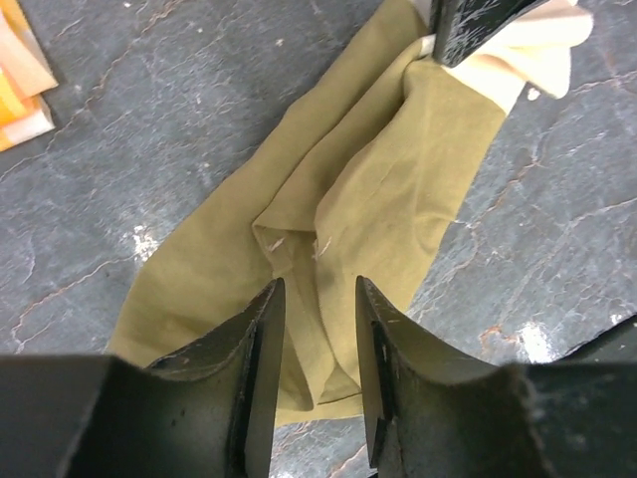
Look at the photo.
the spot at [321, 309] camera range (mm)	164
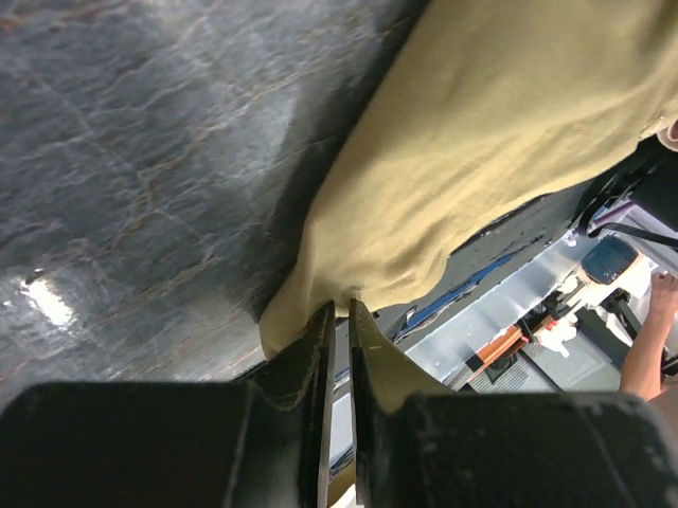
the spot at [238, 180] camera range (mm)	83
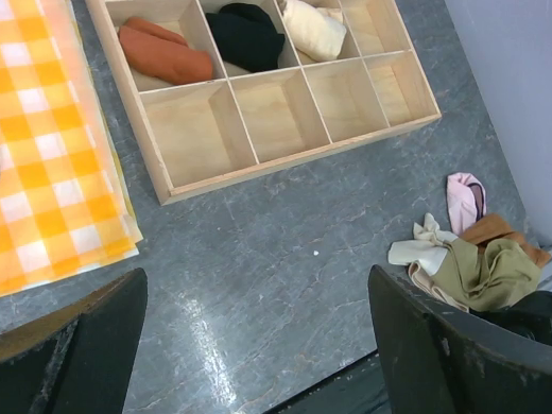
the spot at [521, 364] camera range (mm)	64
